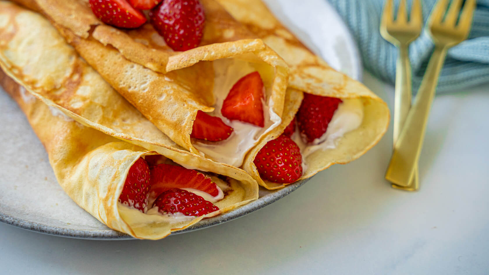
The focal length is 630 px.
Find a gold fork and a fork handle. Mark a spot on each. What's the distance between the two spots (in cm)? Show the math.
Gold fork: pixel (427, 89), depth: about 34.7 cm
Fork handle: pixel (416, 124), depth: about 33.1 cm
Offset in the image plane: about 2.1 cm
Depth offset = 34.7 - 33.1 = 1.6 cm
Distance = sqrt(offset in the image plane^2 + depth offset^2) = sqrt(2.1^2 + 1.6^2) = 2.6 cm
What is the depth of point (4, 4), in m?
0.35
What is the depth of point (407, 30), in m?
0.38
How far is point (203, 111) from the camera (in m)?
0.30
